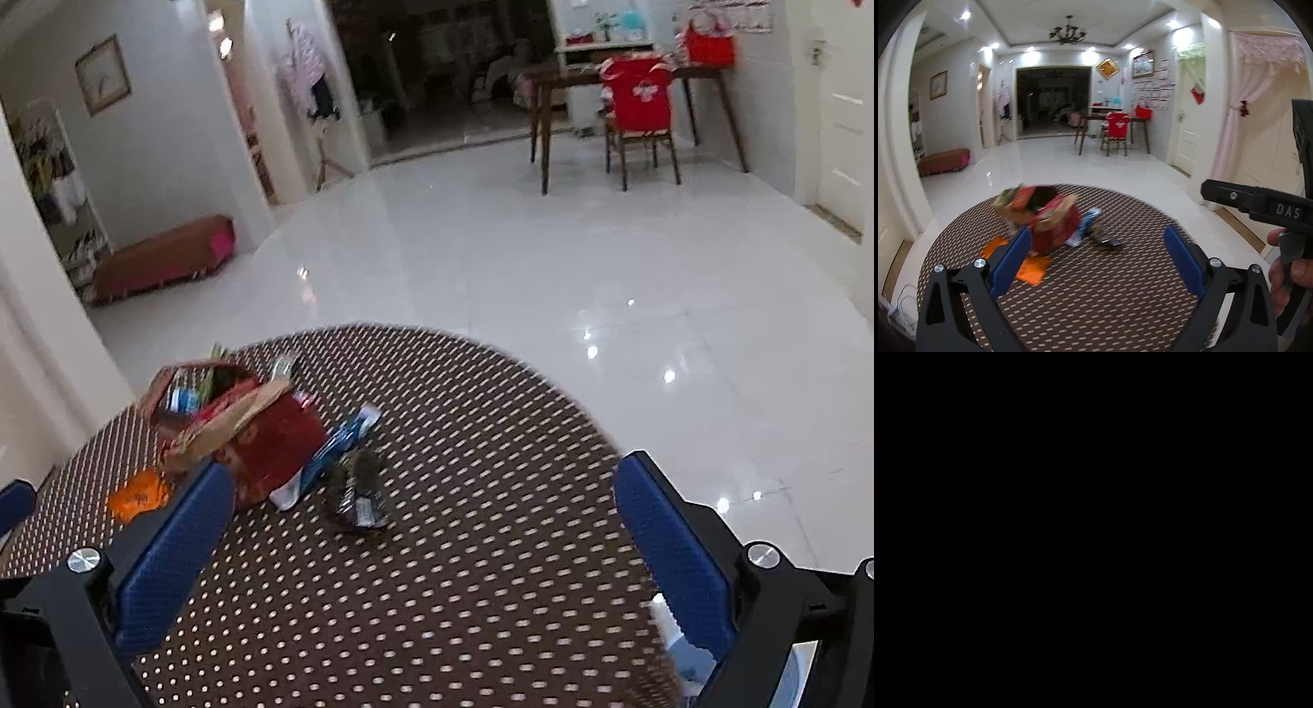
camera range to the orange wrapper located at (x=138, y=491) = 0.33 m
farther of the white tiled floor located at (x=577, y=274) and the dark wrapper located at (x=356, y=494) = The white tiled floor
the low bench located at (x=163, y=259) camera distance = 2.90 m
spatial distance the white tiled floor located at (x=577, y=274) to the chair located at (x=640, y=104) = 1.28 m
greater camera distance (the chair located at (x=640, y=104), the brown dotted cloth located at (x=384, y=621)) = The chair
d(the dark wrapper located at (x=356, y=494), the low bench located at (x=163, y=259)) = 3.26 m
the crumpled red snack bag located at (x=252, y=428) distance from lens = 0.31 m
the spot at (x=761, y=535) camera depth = 0.85 m
